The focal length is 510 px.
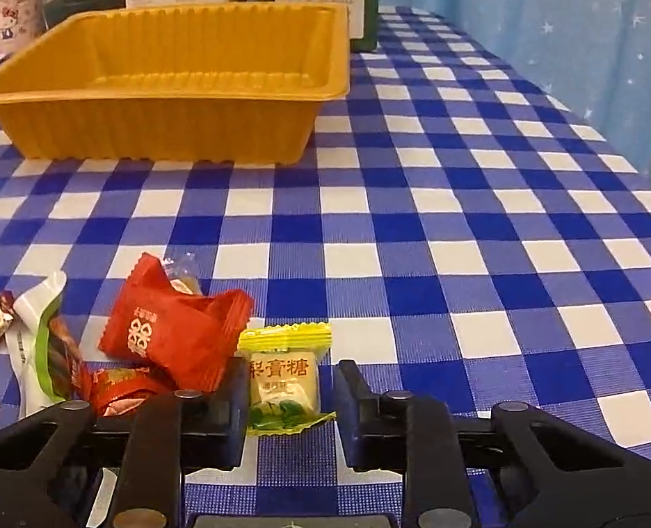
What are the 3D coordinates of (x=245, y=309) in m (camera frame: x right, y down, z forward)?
(-0.030, 0.017, 0.193)

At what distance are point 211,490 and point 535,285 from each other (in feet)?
0.600

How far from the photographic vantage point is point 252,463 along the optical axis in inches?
6.88

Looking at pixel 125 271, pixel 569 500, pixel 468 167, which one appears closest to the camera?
pixel 569 500

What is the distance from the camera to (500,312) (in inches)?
9.31

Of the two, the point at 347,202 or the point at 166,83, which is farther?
the point at 166,83

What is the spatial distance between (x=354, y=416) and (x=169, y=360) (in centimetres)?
10.3

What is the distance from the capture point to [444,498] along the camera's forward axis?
6.4 cm

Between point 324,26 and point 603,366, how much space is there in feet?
1.169

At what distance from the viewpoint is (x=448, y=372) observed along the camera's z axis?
0.209 metres

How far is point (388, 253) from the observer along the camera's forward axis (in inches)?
10.65

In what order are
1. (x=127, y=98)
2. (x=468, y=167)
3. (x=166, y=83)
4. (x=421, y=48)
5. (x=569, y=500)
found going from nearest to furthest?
(x=569, y=500) → (x=127, y=98) → (x=468, y=167) → (x=166, y=83) → (x=421, y=48)

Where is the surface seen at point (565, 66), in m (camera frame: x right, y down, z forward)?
(0.420, -0.336, 0.784)

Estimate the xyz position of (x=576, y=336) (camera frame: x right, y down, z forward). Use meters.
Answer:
(0.118, 0.035, 0.224)

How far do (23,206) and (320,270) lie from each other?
201 mm

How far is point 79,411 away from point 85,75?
1.484 ft

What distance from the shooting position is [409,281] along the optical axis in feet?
0.832

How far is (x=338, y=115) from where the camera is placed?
40.0cm

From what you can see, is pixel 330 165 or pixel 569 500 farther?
pixel 330 165

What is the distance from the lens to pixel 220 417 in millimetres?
93

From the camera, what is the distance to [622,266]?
0.867ft

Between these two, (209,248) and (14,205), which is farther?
(14,205)

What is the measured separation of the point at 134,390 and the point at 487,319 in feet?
0.513
